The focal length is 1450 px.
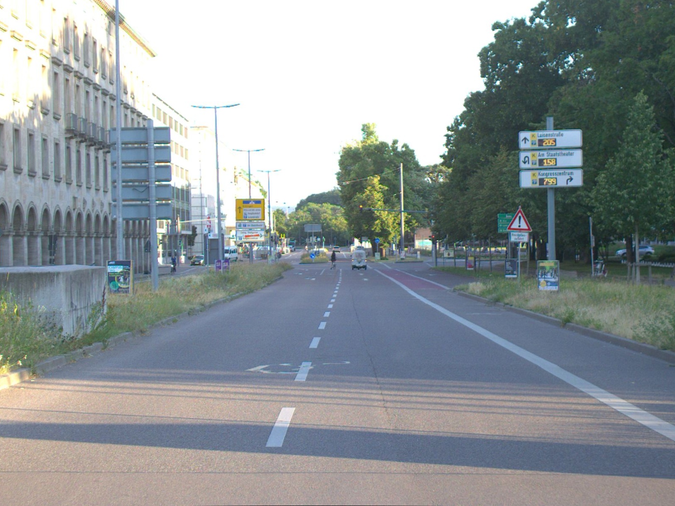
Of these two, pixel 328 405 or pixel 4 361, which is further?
pixel 4 361

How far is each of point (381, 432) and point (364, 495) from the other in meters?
3.58

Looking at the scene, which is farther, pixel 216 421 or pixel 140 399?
pixel 140 399

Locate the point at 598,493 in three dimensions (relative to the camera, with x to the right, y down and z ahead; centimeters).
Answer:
(168, 154, 936)

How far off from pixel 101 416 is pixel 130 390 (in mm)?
2610

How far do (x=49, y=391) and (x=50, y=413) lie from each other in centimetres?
232

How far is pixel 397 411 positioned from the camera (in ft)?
47.5

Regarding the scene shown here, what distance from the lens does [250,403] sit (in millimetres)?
15019

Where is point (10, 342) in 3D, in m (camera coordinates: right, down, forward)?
(-4.00, 1.09, 17.63)

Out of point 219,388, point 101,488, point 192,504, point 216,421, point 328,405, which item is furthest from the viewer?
point 219,388

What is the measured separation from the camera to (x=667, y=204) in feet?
153

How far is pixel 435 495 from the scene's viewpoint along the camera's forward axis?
9.15 m

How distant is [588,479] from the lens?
10.0 m

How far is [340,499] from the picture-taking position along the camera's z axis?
9071mm

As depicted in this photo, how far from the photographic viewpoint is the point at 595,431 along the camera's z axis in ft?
42.6

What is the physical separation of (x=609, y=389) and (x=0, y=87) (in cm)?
5808

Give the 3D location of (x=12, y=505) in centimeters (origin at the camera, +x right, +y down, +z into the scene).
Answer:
(-198, 153, 878)

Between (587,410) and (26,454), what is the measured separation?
615 cm

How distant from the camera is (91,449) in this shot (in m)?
11.4

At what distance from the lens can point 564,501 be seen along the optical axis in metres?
9.00

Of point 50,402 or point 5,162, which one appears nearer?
point 50,402

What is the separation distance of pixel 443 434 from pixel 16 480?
4.23 m

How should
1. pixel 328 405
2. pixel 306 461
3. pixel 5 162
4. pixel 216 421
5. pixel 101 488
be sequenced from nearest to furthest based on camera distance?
pixel 101 488 → pixel 306 461 → pixel 216 421 → pixel 328 405 → pixel 5 162
